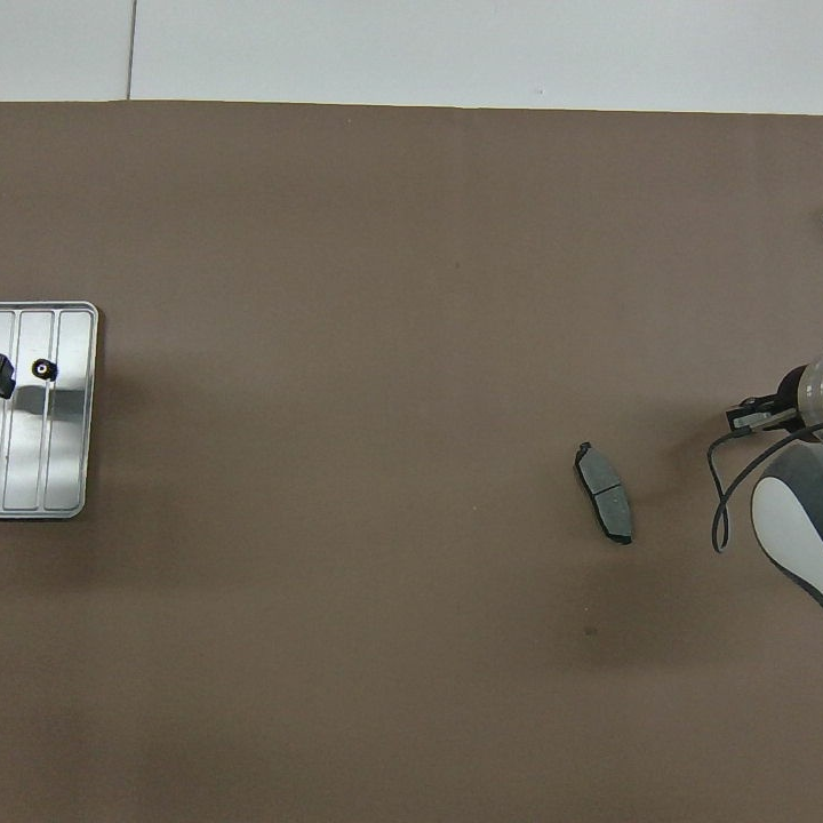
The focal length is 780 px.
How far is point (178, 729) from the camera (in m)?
0.828
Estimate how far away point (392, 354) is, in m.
0.888
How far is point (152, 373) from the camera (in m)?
0.883
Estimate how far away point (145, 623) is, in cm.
84.6
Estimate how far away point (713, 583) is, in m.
0.859
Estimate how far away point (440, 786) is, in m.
0.823
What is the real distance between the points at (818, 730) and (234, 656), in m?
0.632
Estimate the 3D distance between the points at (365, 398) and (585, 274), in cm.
28.9
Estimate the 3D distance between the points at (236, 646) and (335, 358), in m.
0.332
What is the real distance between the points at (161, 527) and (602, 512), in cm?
48.3
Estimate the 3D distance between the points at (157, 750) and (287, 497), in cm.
29.5
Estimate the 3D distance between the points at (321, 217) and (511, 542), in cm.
43.0
